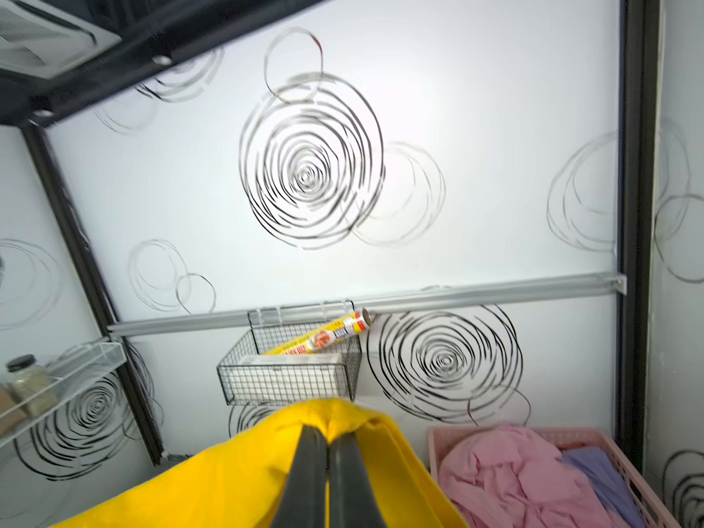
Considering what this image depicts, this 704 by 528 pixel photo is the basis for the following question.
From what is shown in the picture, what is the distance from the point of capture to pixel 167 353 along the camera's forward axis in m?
0.809

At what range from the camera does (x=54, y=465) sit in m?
0.650

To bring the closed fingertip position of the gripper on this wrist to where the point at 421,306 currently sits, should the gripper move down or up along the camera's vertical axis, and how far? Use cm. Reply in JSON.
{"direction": "down", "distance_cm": 3.3}

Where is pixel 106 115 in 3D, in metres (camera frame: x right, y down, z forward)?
(-0.590, -0.331, 0.657)

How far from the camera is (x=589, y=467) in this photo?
22.53 inches

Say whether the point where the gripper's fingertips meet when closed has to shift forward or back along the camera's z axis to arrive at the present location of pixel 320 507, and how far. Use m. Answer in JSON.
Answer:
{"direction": "back", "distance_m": 0.034}

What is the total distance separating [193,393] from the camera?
831 millimetres

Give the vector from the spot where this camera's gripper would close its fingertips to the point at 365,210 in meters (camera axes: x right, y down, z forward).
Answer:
(0.034, -0.151, 0.515)

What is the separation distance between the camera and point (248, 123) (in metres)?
0.604

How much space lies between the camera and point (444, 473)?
59.5 cm

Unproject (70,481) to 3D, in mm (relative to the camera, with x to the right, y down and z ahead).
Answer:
(-705, 507, 678)

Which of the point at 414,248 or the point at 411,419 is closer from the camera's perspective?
the point at 414,248

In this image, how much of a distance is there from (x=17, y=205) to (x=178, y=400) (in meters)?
0.622

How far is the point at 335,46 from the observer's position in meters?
0.538

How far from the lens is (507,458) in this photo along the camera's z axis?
0.556m

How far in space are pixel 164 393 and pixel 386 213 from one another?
2.714ft

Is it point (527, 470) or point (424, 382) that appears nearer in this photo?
point (527, 470)

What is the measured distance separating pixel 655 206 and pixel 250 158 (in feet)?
2.280

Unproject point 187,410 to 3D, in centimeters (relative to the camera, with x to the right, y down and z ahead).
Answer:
(-49.9, 41.2, 85.2)

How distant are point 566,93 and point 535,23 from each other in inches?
4.43

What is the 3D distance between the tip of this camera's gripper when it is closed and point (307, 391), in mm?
486

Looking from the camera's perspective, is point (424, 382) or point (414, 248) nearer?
point (414, 248)

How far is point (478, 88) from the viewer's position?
1.710ft

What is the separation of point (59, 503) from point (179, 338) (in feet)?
1.414

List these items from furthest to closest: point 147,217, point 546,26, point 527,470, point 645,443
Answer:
point 147,217 > point 645,443 > point 527,470 > point 546,26

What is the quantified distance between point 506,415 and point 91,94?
1154mm

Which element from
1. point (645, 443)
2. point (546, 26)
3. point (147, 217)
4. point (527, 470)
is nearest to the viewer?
point (546, 26)
